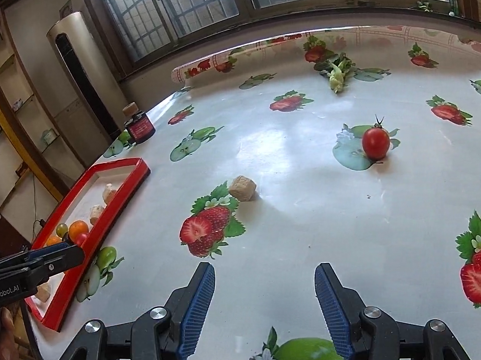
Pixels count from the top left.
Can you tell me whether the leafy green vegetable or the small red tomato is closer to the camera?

small red tomato

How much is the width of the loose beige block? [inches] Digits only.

1.0

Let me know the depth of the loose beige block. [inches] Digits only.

8.8

